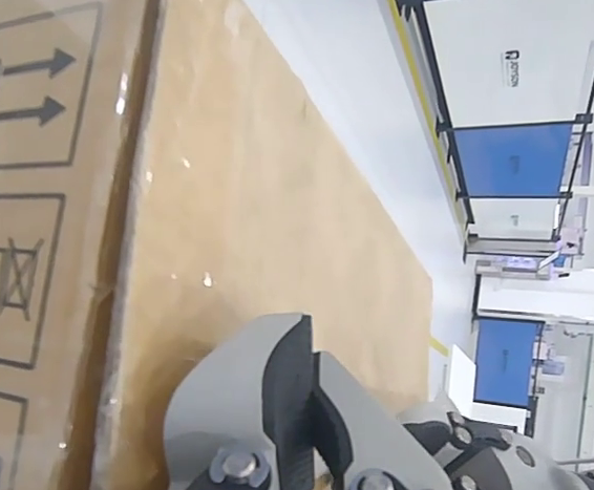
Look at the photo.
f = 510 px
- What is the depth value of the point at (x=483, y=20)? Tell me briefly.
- Approximately 3026 mm.
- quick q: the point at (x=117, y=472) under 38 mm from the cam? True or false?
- False.
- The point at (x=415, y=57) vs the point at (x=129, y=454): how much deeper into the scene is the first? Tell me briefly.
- By about 3219 mm.
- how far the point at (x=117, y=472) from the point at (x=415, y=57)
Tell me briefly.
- Estimated: 3507 mm.
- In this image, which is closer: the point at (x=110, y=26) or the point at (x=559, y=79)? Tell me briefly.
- The point at (x=110, y=26), I think.
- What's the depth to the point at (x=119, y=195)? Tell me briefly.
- Roughly 96 mm.
